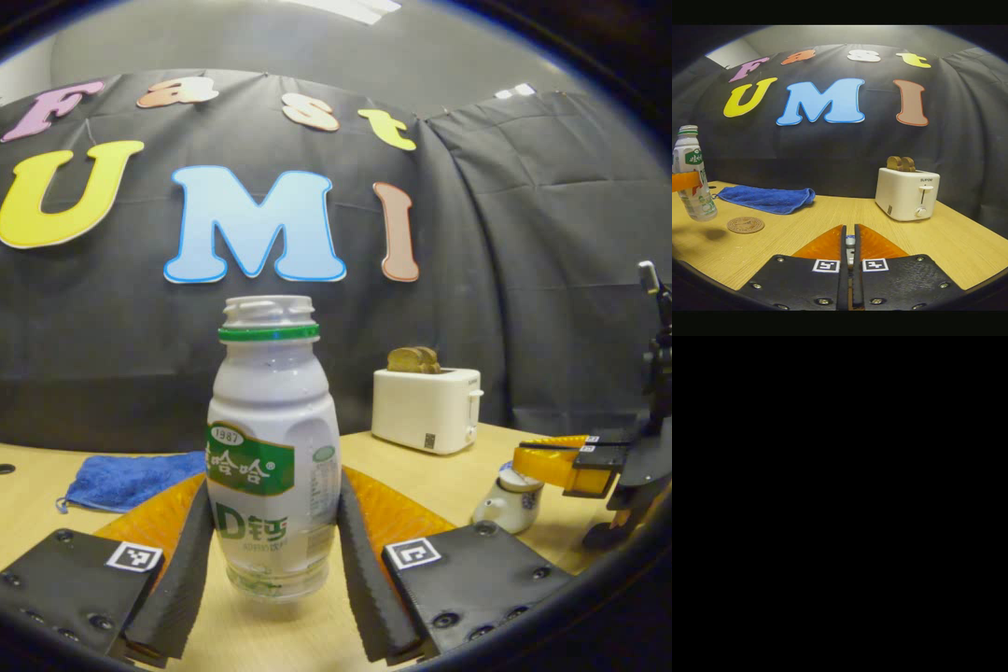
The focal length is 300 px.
> So is point (383,409) further from the camera than 1000mm, would you say? Yes or no?
No.
> Say the depth of point (372,238).
682mm.
> Which is the closer of the two, point (200,142) or point (325,538)?
Point (325,538).
> How far do you reckon point (135,422) is from point (383,409)?
493mm.
> At what distance from the camera does point (135,422) appear?
431mm.
